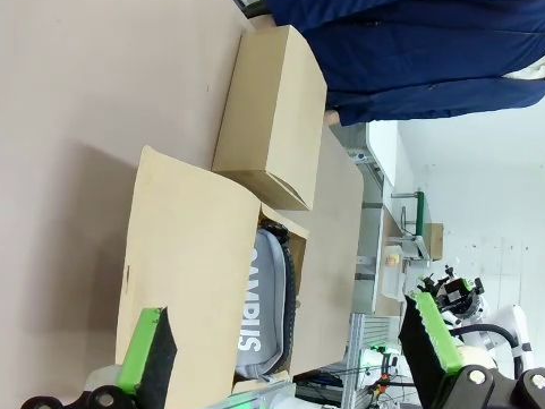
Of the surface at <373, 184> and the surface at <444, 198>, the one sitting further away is the surface at <444, 198>.
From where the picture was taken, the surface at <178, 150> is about 50.0 centimeters away.
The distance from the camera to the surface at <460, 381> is 9.0 centimeters.
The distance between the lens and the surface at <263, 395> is 100.4 centimeters.
